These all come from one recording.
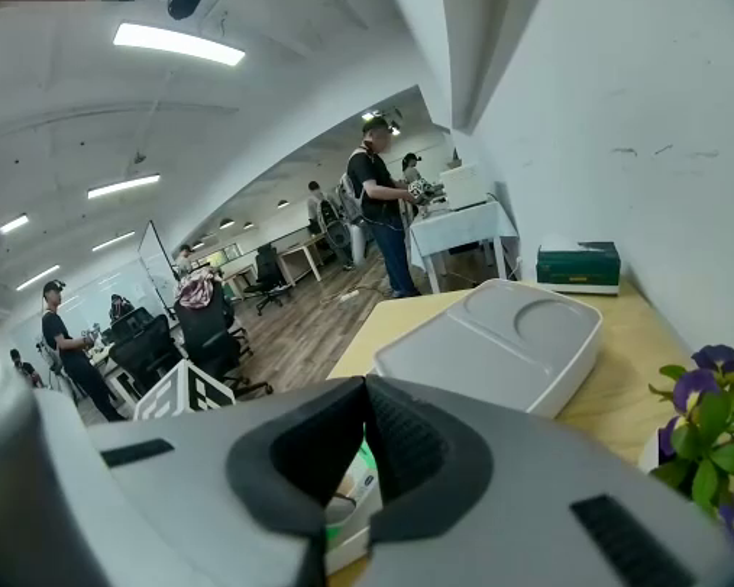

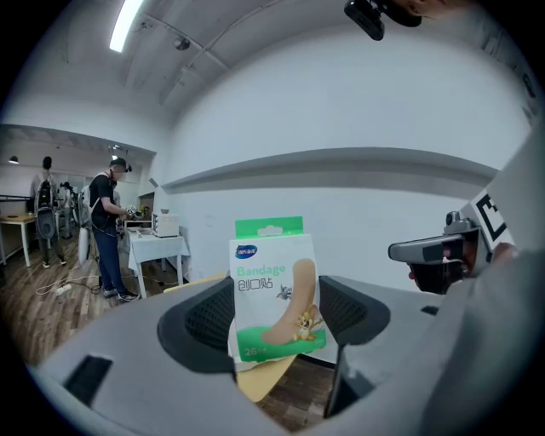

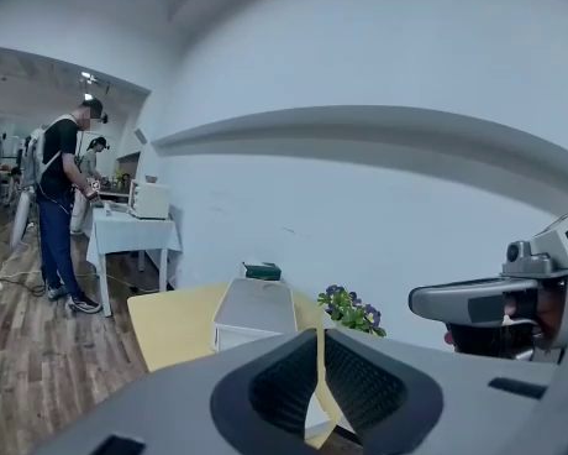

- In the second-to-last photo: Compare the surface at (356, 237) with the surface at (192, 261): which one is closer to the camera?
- the surface at (356, 237)
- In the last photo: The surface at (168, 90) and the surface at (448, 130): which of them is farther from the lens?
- the surface at (168, 90)
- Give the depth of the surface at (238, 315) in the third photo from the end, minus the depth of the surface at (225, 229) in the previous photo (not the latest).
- 2.63 m
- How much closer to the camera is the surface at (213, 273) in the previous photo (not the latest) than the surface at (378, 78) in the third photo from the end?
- 0.59 m
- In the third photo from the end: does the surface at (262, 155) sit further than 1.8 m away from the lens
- yes
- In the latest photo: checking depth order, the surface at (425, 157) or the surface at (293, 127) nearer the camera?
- the surface at (425, 157)
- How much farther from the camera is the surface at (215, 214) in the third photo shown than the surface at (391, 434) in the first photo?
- 1.13 m
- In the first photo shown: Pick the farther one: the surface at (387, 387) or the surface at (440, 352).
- the surface at (440, 352)
